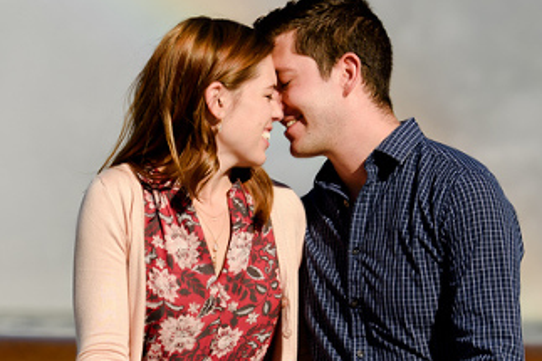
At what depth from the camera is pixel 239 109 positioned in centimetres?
277

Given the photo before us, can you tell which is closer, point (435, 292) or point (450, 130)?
point (435, 292)

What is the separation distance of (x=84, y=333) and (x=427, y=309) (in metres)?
0.69

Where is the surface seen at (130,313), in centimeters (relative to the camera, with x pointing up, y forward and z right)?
(-27, 265, -29)

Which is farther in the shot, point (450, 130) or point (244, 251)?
point (450, 130)

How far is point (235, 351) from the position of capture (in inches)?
108

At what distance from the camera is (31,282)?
2061cm

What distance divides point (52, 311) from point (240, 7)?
879 centimetres

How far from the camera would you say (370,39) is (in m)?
2.96

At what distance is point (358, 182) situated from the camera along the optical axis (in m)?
2.93

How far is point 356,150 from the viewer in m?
2.91

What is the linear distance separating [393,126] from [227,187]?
401 millimetres

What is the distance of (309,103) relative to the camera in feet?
9.56

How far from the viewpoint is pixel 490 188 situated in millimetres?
2709

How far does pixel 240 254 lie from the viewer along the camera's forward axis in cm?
277

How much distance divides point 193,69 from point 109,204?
329mm

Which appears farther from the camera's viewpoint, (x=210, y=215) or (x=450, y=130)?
(x=450, y=130)

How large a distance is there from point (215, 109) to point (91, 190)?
1.02 ft

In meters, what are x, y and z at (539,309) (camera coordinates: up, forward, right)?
(-1.68, 17.37, 3.47)

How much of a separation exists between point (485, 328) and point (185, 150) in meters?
0.71

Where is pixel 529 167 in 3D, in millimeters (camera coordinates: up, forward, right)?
(180, 18943, 3619)
